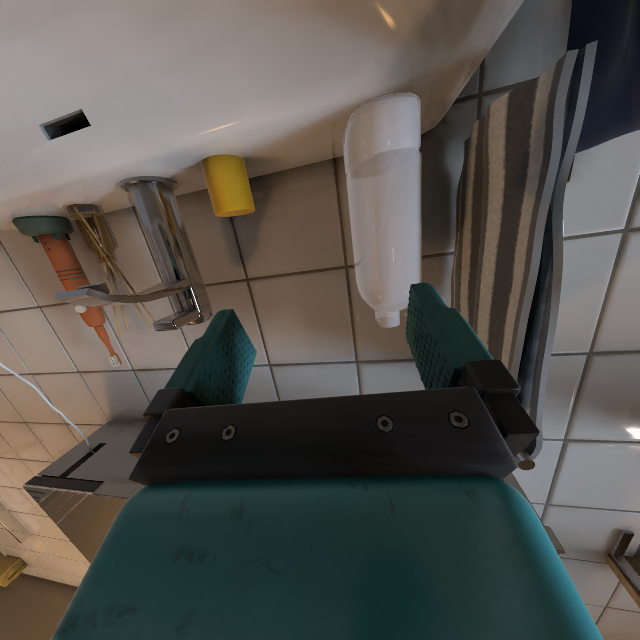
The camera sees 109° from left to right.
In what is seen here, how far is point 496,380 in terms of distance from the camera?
66 millimetres

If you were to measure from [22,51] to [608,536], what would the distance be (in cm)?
94.1

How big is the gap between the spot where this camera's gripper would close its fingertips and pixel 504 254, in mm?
143

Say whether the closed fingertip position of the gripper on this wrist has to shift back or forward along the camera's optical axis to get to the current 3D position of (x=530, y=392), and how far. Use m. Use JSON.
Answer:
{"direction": "forward", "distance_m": 0.051}

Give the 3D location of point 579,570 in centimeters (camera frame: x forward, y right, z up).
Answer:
(43.6, 50.3, -48.6)

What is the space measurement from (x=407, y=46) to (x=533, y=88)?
0.250ft

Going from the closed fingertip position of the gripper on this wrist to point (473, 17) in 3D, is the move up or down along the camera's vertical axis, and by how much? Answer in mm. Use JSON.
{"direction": "up", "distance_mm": 144}

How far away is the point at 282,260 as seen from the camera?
1.044 feet

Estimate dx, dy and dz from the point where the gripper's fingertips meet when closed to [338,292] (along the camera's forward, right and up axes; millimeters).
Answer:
(189, 25, 41)

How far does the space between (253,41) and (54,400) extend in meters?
0.809

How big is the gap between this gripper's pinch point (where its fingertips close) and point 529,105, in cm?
17.6

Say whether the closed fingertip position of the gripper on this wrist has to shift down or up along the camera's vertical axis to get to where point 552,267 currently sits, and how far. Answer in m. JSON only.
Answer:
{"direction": "up", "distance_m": 0.036}

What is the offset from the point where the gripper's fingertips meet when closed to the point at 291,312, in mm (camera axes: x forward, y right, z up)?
(213, -45, 13)

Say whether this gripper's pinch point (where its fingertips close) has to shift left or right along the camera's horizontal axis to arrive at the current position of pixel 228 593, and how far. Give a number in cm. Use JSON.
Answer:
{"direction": "left", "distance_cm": 1.8}

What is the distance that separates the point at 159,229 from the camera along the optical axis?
244mm

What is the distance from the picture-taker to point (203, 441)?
0.063 metres

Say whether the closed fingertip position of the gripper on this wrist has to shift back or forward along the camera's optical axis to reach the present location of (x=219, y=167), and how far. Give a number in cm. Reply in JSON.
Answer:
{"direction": "forward", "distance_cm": 7.4}

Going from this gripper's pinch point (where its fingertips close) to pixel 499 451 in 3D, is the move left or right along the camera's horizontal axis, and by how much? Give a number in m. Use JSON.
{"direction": "right", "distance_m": 0.038}

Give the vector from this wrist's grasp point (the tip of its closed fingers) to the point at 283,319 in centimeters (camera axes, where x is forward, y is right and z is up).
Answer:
(22.0, -5.9, 0.2)

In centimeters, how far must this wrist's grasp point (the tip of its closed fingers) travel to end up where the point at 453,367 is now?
7.2
